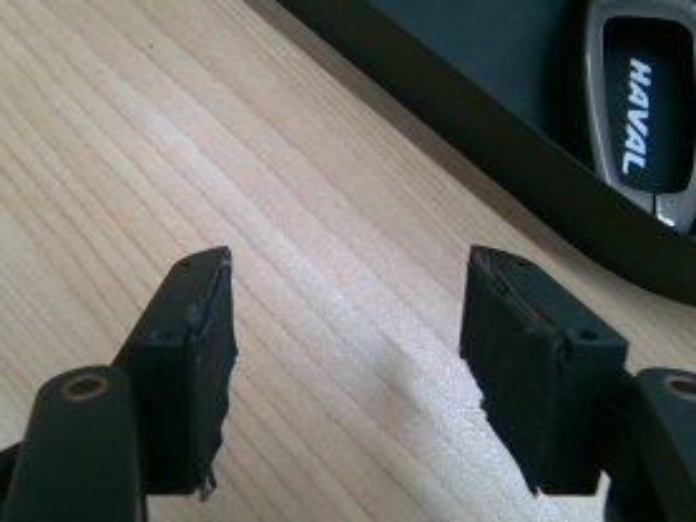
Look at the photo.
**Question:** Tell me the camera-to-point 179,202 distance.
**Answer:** Somewhere near 6.2 inches.

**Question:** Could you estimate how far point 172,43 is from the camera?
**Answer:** About 6.9 inches from the camera.

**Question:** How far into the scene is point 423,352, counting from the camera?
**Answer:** It's about 5.8 inches away.

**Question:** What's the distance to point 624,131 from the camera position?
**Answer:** About 6.3 inches from the camera.

